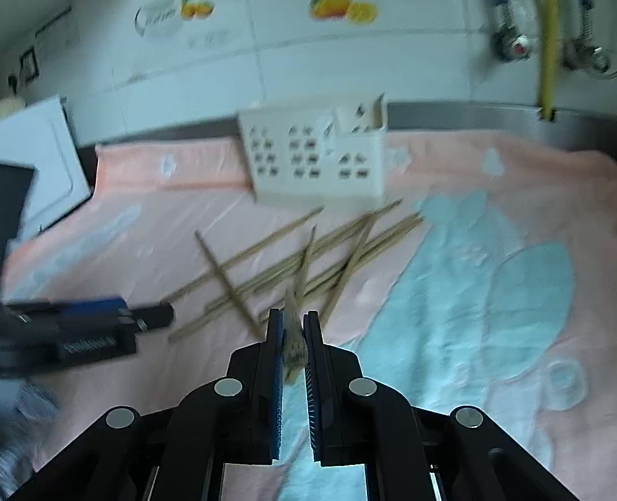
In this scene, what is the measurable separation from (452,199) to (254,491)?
1.357 feet

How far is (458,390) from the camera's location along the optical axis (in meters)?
0.21

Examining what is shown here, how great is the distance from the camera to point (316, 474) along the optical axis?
0.587 ft

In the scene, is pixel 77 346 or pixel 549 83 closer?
pixel 77 346

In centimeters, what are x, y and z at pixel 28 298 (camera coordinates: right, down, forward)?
(-39.0, 7.4, 36.7)

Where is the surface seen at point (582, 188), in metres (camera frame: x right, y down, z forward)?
(0.390, -0.081, 0.373)

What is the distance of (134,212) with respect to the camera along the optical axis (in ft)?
1.81

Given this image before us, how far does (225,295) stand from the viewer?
334 mm

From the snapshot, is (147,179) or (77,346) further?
(147,179)

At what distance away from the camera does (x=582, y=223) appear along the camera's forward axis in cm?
32.8

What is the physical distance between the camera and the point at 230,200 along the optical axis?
0.53m

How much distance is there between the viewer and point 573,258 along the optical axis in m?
0.29

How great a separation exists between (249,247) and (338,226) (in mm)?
110

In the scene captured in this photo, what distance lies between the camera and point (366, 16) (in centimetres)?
41.6

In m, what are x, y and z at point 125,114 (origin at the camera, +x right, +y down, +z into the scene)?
(-0.380, -0.282, 0.610)

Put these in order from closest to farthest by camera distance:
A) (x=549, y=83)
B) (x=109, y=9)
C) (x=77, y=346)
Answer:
(x=77, y=346) < (x=549, y=83) < (x=109, y=9)

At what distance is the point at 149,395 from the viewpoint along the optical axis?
0.784ft

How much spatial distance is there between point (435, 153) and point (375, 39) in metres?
0.19

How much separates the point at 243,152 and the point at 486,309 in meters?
0.43

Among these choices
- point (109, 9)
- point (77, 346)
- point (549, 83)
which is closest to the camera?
point (77, 346)

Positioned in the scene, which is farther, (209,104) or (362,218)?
(209,104)

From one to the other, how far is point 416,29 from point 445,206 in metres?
0.26

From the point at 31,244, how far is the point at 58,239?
0.06 metres
